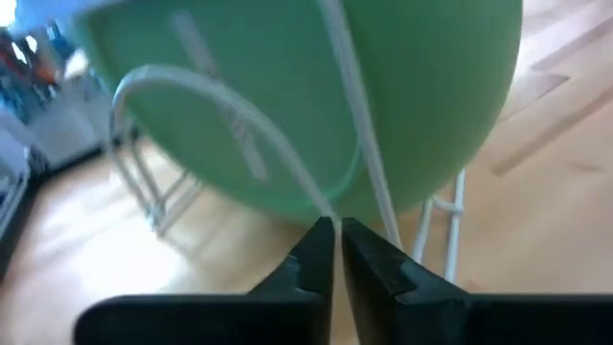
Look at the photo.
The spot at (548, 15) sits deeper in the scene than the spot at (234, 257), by 16.3 centimeters.
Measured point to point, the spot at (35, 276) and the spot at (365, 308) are 35.8 centimeters apart.
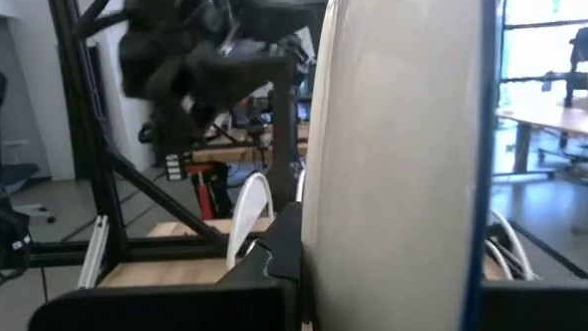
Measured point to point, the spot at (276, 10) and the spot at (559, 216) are 314.9 centimeters apart.
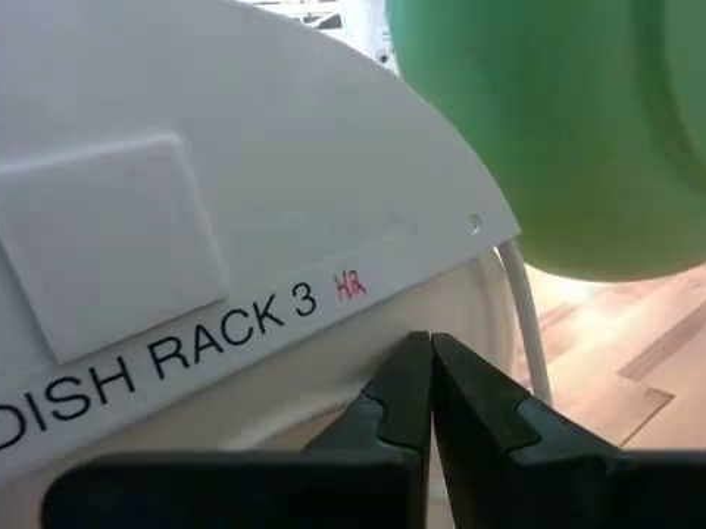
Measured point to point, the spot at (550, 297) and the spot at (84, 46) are 46.9 centimeters apart.
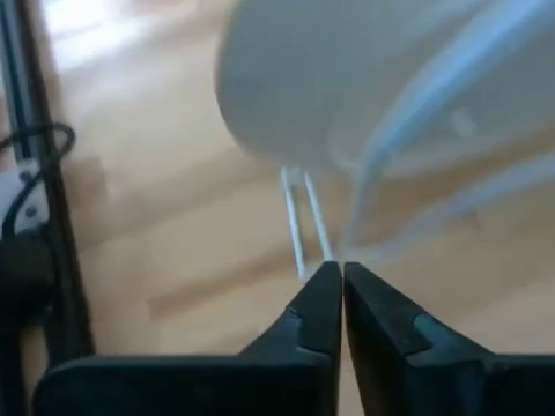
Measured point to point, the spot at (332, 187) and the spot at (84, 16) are 28.0 centimeters apart.
